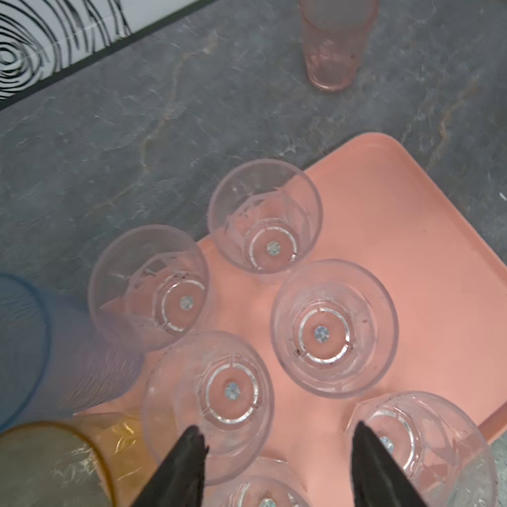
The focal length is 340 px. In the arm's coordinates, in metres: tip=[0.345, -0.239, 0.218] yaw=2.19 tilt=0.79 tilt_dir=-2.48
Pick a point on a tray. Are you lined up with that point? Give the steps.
Tray: at (480, 341)
Going straight down, the gripper lands at: (287, 393)
Error right in the image ≈ 0.171 m
Error up in the image ≈ 0.040 m
Image right, in the arm's axes = (cos(yaw), sin(yaw)) = (cos(2.19), sin(2.19)) = (-0.580, 0.814)
Image up, in the arm's axes = (-sin(yaw), cos(yaw)) = (-0.814, -0.580)
Move = error right * image right + error up * image up = 0.171 * (-0.580, 0.814) + 0.040 * (-0.814, -0.580) = (-0.132, 0.116) m
New position = tip + move = (0.345, -0.239) + (-0.132, 0.116) = (0.213, -0.123) m
Distance to move = sqrt((-0.132)^2 + 0.116^2) = 0.176 m
Lined up (within 0.02 m)? 0.176 >= 0.02, so no
